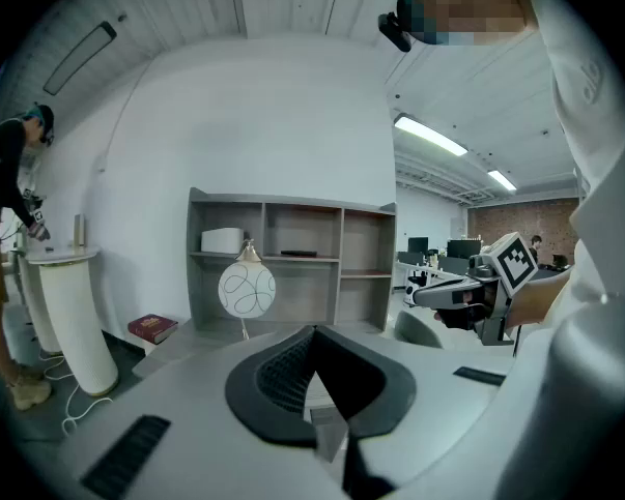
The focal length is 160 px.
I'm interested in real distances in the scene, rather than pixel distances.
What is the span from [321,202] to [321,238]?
174mm

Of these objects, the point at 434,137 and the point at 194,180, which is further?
the point at 434,137

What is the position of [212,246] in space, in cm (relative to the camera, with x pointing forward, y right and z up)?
(57.6, -40.8, 1.4)

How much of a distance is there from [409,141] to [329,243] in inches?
116.60

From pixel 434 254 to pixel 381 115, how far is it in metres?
2.963

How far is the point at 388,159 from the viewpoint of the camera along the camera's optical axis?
2.532 ft

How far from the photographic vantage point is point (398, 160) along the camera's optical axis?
271.7 cm

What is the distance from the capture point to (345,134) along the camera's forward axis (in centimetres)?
72.6

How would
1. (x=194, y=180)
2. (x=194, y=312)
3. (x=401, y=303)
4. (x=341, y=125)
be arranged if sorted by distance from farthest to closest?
(x=401, y=303)
(x=341, y=125)
(x=194, y=180)
(x=194, y=312)

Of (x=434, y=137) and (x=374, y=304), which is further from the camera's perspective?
(x=434, y=137)

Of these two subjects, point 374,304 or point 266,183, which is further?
point 374,304

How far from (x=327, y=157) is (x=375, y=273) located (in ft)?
2.005

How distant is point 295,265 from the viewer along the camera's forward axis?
2.394 feet

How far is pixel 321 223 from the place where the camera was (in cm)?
74.0

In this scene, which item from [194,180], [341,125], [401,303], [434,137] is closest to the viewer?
[194,180]

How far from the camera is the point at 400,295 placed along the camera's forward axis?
3.237 m

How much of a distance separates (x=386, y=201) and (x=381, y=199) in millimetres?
28

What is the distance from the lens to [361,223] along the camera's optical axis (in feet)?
2.484

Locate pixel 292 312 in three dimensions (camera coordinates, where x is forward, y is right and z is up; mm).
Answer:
(744, -98, -311)

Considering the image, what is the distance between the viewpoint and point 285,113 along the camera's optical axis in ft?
2.199

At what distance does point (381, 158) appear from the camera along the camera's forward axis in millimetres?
766

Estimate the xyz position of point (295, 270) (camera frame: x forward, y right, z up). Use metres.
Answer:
(0.732, -0.078, -0.098)

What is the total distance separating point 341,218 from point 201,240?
597mm
